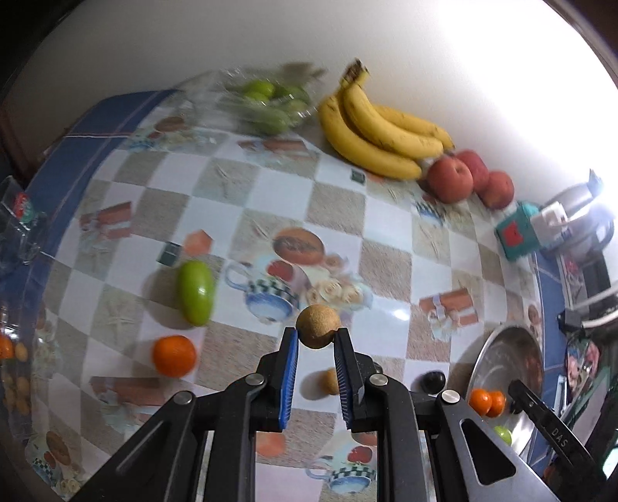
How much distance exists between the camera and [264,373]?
3.23 inches

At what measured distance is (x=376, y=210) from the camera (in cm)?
27.2

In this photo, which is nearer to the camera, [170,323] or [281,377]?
[281,377]

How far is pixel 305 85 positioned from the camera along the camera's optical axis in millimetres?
296

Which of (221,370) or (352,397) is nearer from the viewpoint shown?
(352,397)

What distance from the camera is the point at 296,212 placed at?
0.25 m

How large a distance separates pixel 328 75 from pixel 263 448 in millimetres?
496

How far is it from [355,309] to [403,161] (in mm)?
210

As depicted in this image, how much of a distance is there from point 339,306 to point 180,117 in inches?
14.41

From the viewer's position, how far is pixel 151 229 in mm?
208

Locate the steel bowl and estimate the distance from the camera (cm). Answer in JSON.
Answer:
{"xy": [498, 336], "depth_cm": 23.4}

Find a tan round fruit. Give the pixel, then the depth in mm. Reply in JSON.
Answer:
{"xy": [318, 327], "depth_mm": 120}

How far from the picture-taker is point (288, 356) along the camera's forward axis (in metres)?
0.09

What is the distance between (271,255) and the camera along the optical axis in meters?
0.23

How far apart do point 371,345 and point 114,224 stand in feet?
1.03

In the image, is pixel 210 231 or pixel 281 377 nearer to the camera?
pixel 281 377

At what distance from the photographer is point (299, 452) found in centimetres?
16.7

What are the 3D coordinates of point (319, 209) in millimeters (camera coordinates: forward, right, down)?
(256, 7, -69)

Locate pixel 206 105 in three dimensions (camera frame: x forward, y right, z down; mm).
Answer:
(251, -152, -236)
